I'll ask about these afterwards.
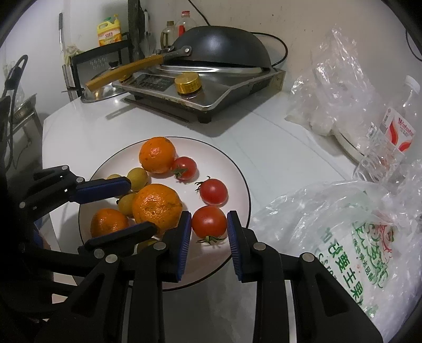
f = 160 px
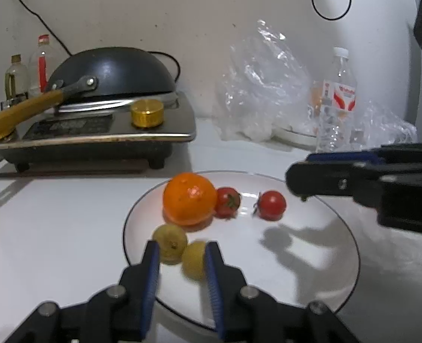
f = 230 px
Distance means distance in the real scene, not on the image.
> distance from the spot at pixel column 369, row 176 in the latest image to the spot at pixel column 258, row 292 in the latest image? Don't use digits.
seven centimetres
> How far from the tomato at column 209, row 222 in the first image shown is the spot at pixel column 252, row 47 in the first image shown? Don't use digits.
forty-one centimetres
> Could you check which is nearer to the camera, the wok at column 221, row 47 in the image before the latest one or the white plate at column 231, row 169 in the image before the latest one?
the white plate
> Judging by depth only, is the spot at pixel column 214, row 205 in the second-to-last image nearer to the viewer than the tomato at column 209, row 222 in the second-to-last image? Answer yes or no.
no
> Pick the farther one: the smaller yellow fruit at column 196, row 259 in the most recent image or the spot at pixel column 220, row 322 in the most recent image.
the smaller yellow fruit at column 196, row 259 in the most recent image
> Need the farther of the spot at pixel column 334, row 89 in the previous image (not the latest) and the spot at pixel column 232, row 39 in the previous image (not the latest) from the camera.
the spot at pixel column 232, row 39 in the previous image (not the latest)
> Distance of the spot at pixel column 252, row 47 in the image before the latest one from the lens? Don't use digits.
thirty centimetres
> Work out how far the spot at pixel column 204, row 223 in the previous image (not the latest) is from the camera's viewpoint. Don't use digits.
eleven centimetres
